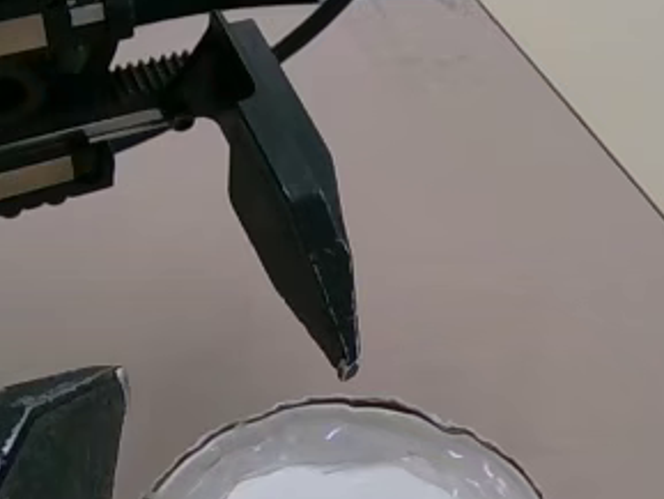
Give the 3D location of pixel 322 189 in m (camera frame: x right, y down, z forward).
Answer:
(-0.001, -0.010, 0.162)

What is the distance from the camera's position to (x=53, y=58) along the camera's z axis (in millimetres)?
168

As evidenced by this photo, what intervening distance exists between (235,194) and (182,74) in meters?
0.027

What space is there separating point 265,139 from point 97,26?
3.5 centimetres

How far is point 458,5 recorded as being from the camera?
1.969ft

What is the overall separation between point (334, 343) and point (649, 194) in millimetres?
326

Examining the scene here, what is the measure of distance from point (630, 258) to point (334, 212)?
0.921 ft

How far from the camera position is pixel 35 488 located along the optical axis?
0.231ft

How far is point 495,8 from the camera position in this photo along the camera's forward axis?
59.8 centimetres

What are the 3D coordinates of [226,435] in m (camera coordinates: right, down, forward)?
(-0.020, 0.036, 0.172)

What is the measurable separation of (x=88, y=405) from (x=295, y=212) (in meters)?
0.076

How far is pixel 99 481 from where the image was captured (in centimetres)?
8.9

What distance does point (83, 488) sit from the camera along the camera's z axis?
8.3cm

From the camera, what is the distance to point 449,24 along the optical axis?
58.3 cm

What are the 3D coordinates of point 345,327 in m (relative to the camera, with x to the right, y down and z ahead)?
(0.003, 0.014, 0.158)

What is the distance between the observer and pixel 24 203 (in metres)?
0.190

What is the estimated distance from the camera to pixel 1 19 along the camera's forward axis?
15.3 cm
